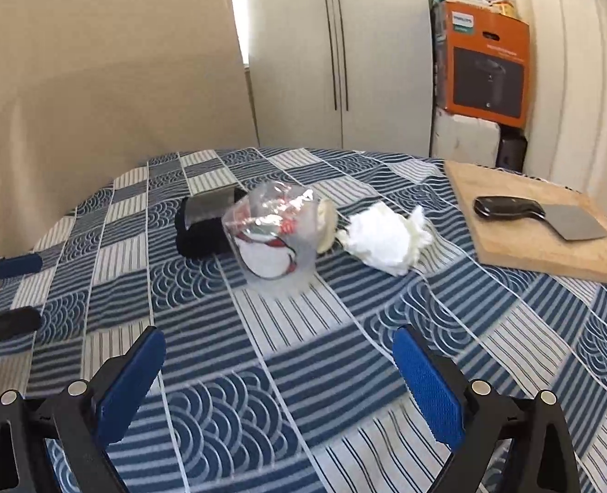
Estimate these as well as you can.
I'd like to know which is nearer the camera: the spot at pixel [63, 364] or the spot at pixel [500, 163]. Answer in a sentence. Between the spot at pixel [63, 364] and the spot at pixel [500, 163], the one that comes first in depth is the spot at pixel [63, 364].
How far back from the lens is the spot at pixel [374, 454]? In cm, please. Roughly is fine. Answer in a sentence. From the lens, the spot at pixel [374, 454] is about 12 cm away.
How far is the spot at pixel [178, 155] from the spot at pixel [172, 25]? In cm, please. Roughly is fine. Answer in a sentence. The Euclidean distance from the spot at pixel [178, 155] to the spot at pixel [172, 25] measures 42 cm.
